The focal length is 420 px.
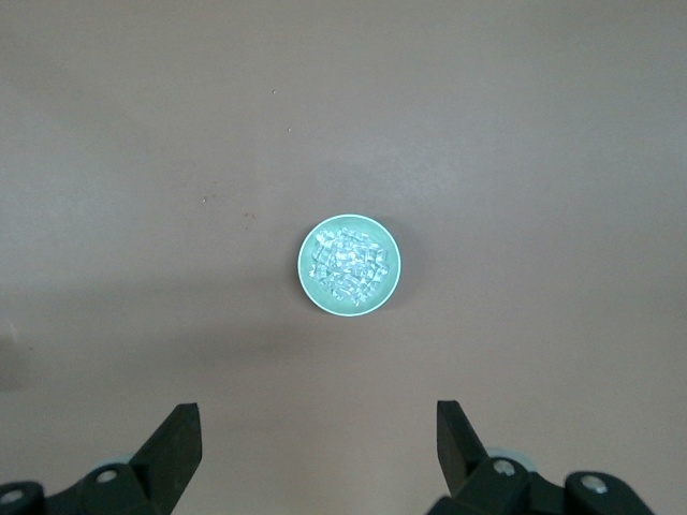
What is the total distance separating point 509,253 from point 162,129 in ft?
1.71

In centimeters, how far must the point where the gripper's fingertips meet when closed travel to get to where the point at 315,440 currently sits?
50.6

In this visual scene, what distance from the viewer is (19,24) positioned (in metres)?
0.56

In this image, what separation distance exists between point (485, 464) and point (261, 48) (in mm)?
591

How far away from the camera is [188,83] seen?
56.8cm

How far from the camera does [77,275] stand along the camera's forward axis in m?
0.59

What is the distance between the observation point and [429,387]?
0.62 m

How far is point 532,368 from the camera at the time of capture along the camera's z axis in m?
0.62

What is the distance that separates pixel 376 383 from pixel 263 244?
26.3 centimetres

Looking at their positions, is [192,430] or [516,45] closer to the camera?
[192,430]

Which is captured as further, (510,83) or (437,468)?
(437,468)

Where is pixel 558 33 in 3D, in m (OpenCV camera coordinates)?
(0.295, -0.313, 0.570)

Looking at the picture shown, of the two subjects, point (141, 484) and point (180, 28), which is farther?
point (180, 28)

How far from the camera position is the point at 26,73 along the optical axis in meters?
0.56

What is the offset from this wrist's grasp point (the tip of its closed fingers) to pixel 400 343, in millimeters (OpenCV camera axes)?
(91, 64, 445)

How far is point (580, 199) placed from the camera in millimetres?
592

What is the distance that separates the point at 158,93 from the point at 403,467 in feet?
2.13

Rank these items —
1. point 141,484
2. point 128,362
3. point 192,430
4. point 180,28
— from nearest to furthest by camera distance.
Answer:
1. point 141,484
2. point 192,430
3. point 180,28
4. point 128,362

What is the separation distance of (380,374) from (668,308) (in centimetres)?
43.8

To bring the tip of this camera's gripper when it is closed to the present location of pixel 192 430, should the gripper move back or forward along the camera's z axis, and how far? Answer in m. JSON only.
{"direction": "back", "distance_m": 0.020}

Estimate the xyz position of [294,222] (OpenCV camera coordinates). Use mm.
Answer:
(-73, -52, 589)

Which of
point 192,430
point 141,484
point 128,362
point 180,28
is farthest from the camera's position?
point 128,362

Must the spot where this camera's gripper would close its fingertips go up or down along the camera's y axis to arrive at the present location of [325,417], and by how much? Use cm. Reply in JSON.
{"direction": "down", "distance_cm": 17.7}

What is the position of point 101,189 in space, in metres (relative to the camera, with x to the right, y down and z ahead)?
(-0.344, -0.098, 0.579)

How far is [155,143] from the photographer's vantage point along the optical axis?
575 millimetres

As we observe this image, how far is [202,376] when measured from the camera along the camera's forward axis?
0.61 meters

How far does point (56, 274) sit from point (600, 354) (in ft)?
2.64
